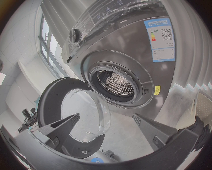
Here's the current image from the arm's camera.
> How far is the spot at (149, 77) from where the picture was taken?
Around 16.6cm
> Give the depth of the spot at (110, 38) relative to the camera.
Around 13.9cm
> The spot at (143, 84) is how far from the camera?
Around 20.0cm
> dist the spot at (149, 77) to the spot at (122, 124)?
Around 60.2cm
> From the viewpoint of this shot, is the spot at (146, 65) under 7.7cm away? True or false?
False
